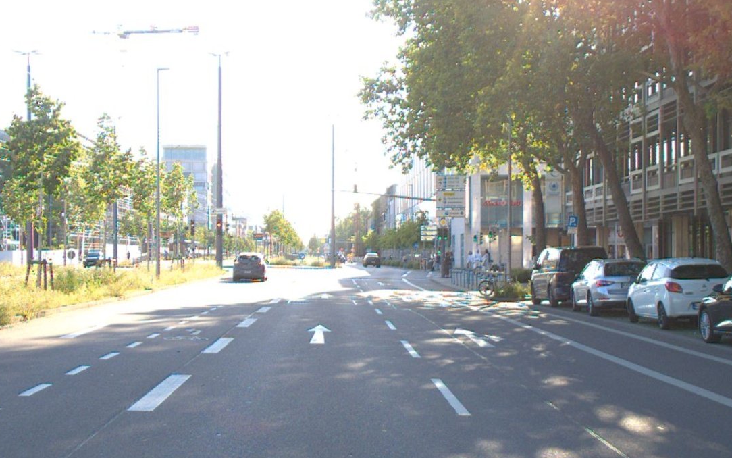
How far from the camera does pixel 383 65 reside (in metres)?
52.8

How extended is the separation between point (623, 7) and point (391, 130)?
21030 mm

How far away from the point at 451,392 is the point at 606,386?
2152mm

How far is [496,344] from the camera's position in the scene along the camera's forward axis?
18657 millimetres

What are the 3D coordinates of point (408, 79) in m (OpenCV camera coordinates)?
(1.75, -5.92, 45.34)

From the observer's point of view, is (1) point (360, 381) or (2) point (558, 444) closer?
(2) point (558, 444)

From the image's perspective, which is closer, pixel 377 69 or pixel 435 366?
pixel 435 366

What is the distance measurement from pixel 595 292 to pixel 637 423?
1958cm

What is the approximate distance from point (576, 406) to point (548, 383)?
2036 millimetres

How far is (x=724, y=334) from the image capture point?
70.0 feet

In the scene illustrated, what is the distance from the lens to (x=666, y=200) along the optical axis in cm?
5417

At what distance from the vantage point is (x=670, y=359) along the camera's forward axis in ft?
54.6

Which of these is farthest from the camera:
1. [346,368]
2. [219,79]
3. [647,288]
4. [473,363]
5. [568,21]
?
[219,79]

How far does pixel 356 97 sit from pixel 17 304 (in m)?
32.7

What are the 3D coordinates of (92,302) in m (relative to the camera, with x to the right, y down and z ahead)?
(-7.15, 1.82, 28.37)

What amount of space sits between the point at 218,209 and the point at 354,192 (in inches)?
373

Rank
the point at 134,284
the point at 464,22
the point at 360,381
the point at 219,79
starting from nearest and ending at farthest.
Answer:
the point at 360,381
the point at 464,22
the point at 134,284
the point at 219,79

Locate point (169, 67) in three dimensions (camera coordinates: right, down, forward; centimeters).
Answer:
(-819, -638, 4534)

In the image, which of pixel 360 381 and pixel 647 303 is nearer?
pixel 360 381

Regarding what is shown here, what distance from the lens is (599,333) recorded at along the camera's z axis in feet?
72.4

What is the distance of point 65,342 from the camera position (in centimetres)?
1719

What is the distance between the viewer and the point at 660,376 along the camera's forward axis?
46.6ft

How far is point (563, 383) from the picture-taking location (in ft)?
43.3
